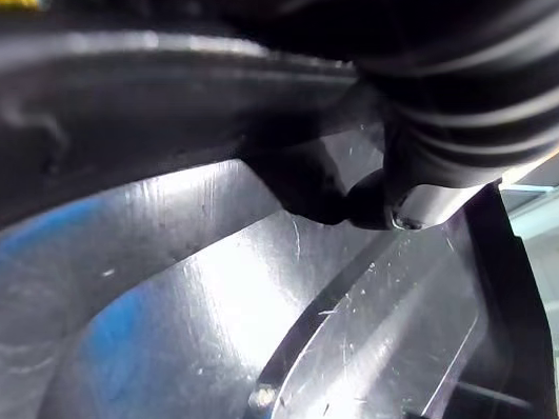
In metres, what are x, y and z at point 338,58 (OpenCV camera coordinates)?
(0.012, -0.032, 0.070)

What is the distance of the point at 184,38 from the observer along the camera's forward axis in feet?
0.215

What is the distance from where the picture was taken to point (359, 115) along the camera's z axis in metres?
0.122

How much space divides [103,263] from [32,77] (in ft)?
0.199

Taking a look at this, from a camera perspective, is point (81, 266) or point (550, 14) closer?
point (550, 14)

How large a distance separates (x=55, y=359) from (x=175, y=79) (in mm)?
89

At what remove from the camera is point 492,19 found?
0.046 meters

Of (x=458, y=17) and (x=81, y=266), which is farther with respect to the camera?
(x=81, y=266)

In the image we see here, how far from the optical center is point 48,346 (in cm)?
9.1

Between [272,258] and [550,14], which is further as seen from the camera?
[272,258]

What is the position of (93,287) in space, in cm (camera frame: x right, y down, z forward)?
(-5.9, 2.5, 9.8)

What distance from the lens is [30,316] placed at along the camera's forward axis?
0.089m

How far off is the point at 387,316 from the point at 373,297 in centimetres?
1.6

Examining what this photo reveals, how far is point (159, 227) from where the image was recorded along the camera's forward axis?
0.106 meters

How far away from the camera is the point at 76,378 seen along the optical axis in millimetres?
94

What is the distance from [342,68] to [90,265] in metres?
0.098

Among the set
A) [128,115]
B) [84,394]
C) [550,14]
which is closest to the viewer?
[550,14]

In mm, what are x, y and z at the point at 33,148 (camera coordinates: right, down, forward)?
(-55, -14, 70)

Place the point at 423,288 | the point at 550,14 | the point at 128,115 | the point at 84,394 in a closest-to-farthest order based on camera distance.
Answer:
the point at 550,14 < the point at 128,115 < the point at 84,394 < the point at 423,288

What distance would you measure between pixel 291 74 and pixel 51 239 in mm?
84

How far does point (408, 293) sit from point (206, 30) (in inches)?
5.64

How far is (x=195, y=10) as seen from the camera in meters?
0.066

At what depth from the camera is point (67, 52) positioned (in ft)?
0.187
